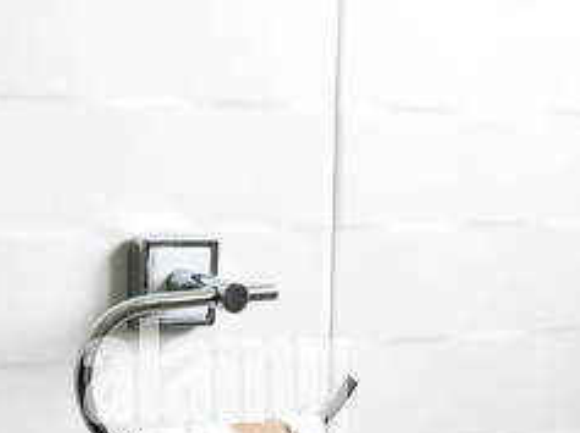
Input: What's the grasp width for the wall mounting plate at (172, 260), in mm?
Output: Just about 54 mm.
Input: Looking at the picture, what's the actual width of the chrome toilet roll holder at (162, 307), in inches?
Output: Roughly 5.0 in.
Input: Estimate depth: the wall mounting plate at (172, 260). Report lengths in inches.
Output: Roughly 40.8 in from the viewpoint.
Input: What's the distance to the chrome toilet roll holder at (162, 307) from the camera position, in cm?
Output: It's roughly 99.0 cm from the lens.
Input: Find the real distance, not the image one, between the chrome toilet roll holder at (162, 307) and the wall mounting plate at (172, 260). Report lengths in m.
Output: That's roughly 0.053 m.
